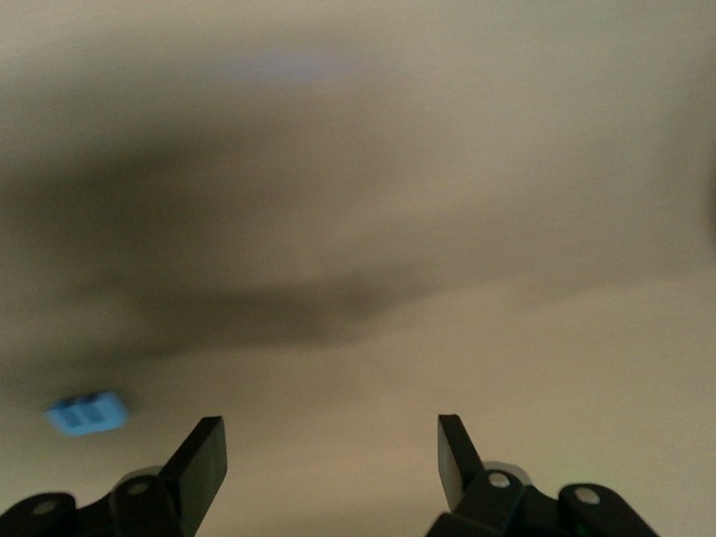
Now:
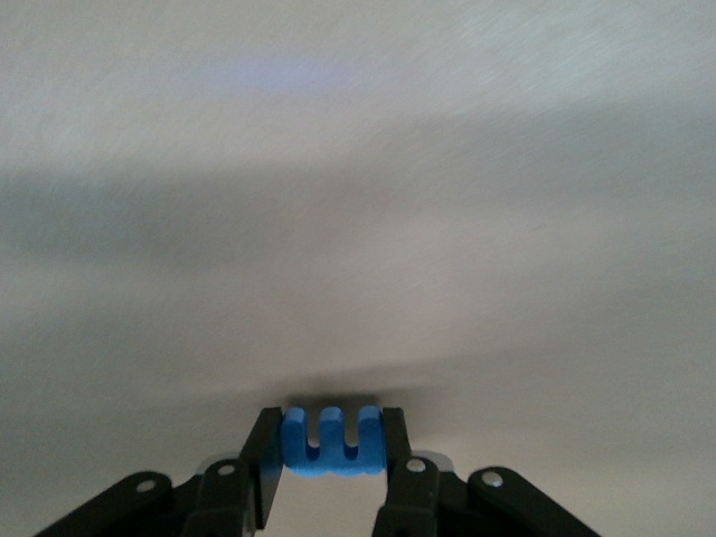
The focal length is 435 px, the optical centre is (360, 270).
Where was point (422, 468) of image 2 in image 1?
on the gripper
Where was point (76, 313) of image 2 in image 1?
out of view
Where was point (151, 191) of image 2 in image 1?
out of view
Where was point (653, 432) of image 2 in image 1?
[356, 380]
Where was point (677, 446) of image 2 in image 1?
[377, 387]
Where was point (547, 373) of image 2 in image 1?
[261, 351]
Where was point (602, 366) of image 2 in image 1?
[299, 344]
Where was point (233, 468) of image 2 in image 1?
on the gripper
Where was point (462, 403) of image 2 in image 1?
[209, 373]
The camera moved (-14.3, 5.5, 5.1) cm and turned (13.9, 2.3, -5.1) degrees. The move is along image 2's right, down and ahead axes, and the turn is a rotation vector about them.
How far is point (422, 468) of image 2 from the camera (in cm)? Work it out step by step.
Match in image 1: it moves with the camera, so can't triangulate
Estimated depth ≈ 11.3 cm
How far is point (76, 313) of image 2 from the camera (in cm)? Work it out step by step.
Match in image 1: out of view, so can't triangulate
Estimated depth ≈ 15.2 cm
